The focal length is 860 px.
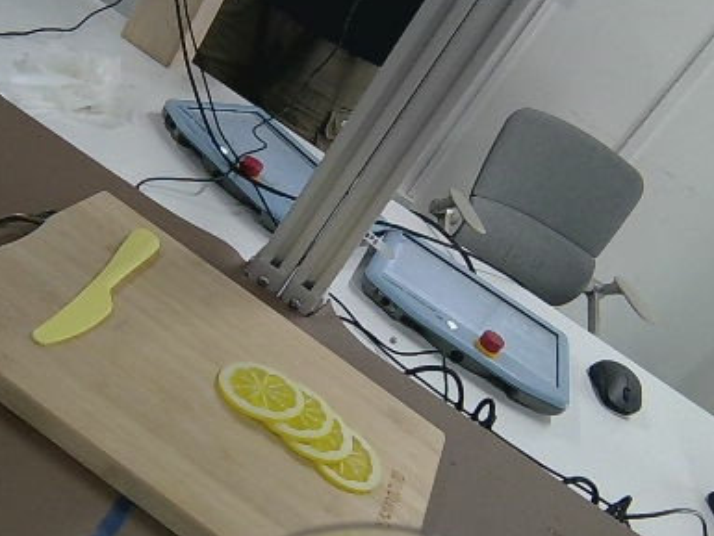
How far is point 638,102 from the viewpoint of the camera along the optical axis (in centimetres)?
244.7

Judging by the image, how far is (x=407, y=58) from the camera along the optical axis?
24.40 inches

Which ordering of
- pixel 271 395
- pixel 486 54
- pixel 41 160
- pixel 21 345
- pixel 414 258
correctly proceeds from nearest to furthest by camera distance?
pixel 21 345
pixel 271 395
pixel 486 54
pixel 41 160
pixel 414 258

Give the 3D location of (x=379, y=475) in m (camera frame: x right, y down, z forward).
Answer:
(0.014, 0.136, 0.565)

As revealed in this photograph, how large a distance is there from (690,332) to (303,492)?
7.800ft

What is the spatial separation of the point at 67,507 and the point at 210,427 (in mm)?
105

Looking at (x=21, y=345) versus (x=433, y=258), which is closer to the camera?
(x=21, y=345)

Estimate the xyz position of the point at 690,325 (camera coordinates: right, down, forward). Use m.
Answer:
(0.992, 0.172, 2.651)

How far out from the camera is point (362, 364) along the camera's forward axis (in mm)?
702

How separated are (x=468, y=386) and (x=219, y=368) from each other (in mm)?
517

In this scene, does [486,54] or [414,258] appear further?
[414,258]

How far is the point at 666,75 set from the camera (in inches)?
94.71

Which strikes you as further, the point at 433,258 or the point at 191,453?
the point at 433,258

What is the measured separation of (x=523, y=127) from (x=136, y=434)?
69.76 inches

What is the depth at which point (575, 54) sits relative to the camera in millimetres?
2431

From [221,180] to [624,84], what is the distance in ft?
5.512

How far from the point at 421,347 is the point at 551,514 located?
1.180ft

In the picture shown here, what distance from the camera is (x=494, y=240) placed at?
2.138 metres

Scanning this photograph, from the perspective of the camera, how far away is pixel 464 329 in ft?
3.512

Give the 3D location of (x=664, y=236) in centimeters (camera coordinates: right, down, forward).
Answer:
(88.9, -9.1, 257.1)

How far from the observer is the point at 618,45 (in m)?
2.401

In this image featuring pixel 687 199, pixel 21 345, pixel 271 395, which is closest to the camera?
pixel 21 345

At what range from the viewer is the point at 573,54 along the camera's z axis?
7.976 feet
